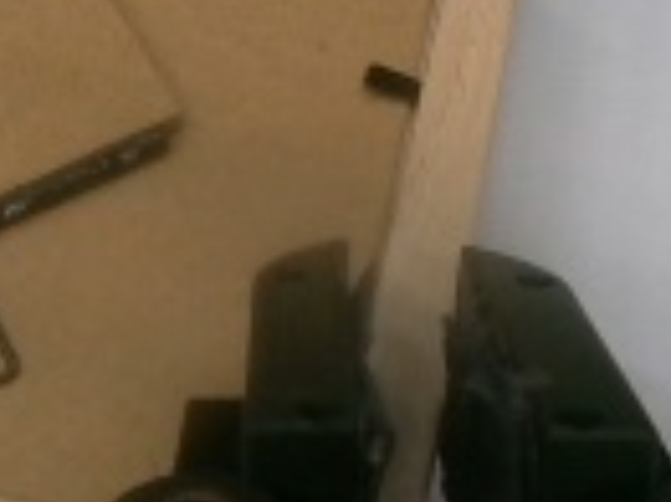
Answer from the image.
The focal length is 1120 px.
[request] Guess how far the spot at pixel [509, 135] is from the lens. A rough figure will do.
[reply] approx. 17 centimetres
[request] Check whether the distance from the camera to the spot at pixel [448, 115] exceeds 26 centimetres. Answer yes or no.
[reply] no
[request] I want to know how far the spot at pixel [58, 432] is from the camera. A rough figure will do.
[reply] approx. 10 centimetres
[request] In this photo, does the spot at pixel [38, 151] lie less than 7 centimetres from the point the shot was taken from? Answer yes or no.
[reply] no
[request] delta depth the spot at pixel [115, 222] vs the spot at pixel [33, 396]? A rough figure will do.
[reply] approx. 2 centimetres
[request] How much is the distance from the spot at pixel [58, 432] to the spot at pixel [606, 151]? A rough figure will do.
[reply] approx. 10 centimetres
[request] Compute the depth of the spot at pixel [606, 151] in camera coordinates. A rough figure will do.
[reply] approx. 16 centimetres
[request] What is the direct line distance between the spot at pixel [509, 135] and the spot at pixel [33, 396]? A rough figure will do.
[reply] approx. 9 centimetres
